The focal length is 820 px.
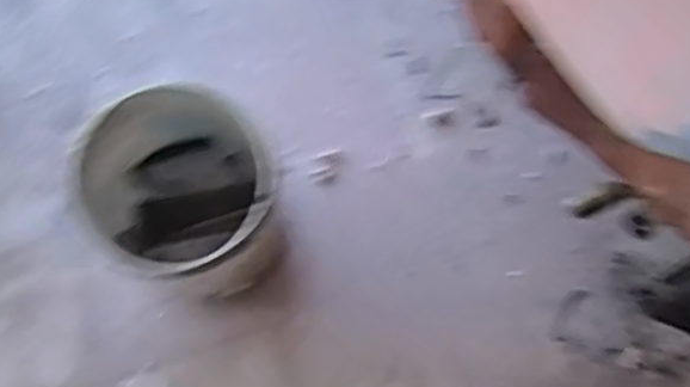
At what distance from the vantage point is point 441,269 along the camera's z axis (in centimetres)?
147.2

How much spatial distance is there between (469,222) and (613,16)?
84.5cm

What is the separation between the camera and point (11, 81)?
64.03 inches

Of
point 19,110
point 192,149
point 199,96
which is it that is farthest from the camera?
point 19,110

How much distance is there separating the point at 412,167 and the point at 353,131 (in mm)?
138

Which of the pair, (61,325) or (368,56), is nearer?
(61,325)

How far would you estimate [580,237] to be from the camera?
1450 millimetres

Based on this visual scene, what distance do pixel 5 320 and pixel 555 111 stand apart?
101.6 centimetres

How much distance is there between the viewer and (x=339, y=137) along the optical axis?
158.3 cm

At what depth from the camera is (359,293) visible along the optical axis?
4.761 ft

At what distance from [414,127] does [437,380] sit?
480mm

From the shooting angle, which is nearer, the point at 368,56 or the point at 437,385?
the point at 437,385

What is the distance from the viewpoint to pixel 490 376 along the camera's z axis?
1.403 meters

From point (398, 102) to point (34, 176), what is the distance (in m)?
0.718

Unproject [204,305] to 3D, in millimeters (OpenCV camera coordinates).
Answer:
(-246, 196, 1451)

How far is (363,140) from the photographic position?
158.4 cm

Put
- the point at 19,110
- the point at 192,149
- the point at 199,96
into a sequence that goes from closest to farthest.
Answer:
the point at 199,96 < the point at 192,149 < the point at 19,110

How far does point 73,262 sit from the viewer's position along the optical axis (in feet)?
4.943

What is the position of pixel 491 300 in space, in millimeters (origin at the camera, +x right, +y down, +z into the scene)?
(259, 189, 1450)

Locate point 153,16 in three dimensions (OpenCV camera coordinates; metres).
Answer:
(-0.397, -0.367, 1.721)

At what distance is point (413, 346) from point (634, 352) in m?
0.375

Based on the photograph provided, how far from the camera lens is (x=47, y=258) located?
151.5 cm

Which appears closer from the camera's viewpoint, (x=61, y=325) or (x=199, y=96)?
(x=199, y=96)
